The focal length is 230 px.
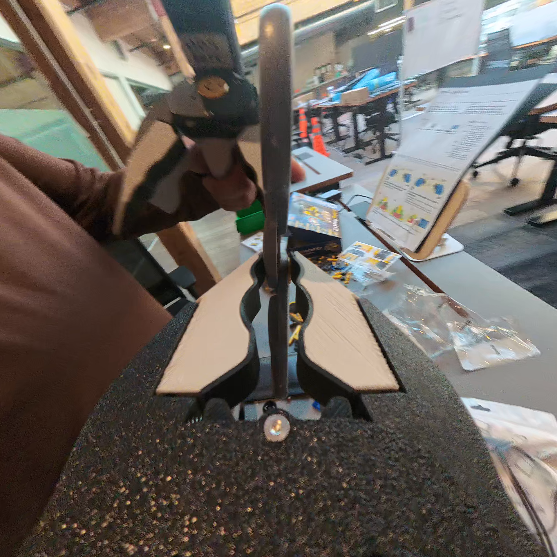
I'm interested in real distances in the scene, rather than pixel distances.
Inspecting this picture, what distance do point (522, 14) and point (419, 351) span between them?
5769 millimetres

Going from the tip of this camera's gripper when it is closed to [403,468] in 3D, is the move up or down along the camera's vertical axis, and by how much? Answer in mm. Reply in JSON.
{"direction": "down", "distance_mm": 51}

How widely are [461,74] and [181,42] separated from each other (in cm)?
665.8

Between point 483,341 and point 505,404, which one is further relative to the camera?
point 483,341

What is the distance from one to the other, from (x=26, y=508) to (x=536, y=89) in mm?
1007

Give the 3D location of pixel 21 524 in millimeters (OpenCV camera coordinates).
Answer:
(-202, 193, 184)

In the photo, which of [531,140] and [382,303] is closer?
[382,303]

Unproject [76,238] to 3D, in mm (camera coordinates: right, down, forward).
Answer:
(-261, -51, 302)

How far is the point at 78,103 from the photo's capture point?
1.070 m

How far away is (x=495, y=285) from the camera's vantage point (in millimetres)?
619

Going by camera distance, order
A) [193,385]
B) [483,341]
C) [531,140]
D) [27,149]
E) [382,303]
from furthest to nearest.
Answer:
[531,140], [382,303], [483,341], [27,149], [193,385]

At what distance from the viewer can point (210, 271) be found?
172.5 centimetres

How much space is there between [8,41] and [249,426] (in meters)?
4.241

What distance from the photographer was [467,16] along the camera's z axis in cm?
260.5

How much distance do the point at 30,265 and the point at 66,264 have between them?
0.108 feet

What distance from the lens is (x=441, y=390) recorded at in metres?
0.063

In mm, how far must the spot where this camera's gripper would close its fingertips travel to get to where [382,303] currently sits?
620

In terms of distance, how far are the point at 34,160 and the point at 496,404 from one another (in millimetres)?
736

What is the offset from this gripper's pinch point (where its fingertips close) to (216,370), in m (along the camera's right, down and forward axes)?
(-0.018, 0.041, -0.085)

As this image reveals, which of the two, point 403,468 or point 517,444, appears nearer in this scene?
point 403,468

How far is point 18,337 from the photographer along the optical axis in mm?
217

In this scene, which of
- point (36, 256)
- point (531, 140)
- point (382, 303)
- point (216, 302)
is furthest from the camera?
point (531, 140)

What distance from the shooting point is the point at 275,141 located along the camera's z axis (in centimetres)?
7.8

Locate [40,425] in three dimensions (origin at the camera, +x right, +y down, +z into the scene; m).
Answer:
(-0.221, 0.137, 0.217)

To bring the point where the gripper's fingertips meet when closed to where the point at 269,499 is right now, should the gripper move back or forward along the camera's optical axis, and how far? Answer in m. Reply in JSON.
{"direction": "back", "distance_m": 0.111}

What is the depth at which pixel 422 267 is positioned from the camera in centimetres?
74.3

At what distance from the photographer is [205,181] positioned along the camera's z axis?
24.9cm
